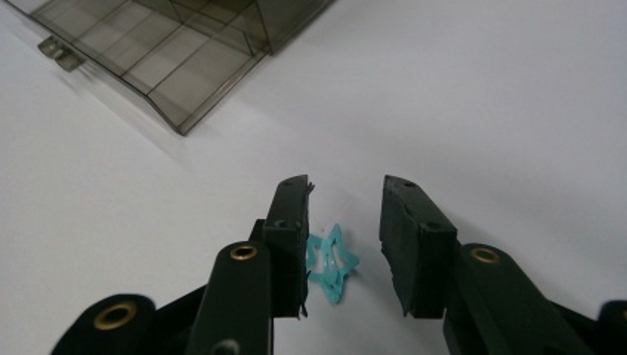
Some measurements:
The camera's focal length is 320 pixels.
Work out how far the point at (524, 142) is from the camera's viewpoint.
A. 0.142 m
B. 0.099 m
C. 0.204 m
A
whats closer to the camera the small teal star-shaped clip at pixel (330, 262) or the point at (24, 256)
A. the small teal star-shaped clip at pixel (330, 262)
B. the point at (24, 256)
A
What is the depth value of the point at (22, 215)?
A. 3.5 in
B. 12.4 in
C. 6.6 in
C
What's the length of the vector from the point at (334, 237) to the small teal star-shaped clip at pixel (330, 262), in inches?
0.4 in
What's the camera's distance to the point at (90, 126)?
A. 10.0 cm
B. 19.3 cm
B
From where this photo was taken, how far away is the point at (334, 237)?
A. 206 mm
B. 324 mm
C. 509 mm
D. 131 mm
D
